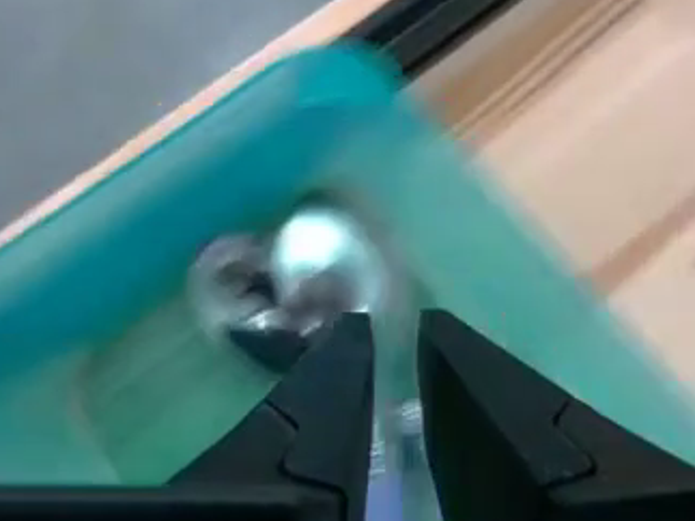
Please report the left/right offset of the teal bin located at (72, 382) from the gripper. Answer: left 89 millimeters
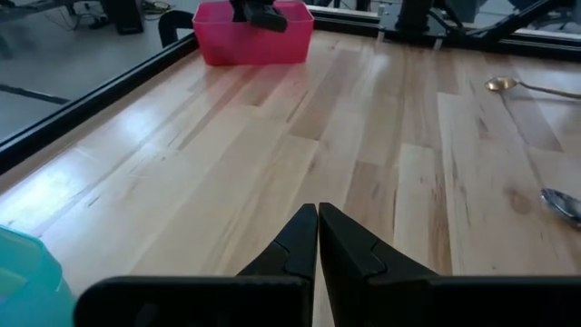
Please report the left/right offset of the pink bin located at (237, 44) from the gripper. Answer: left 97 millimeters
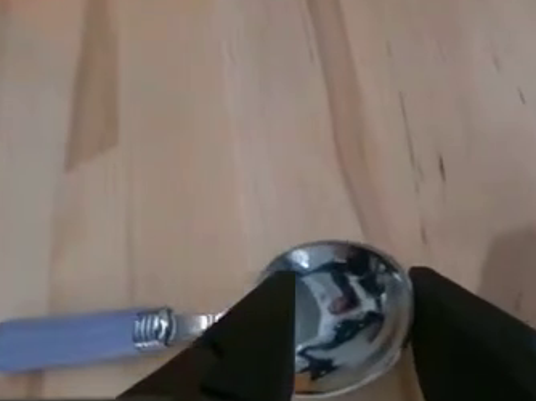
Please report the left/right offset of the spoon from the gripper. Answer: left 1 millimeter
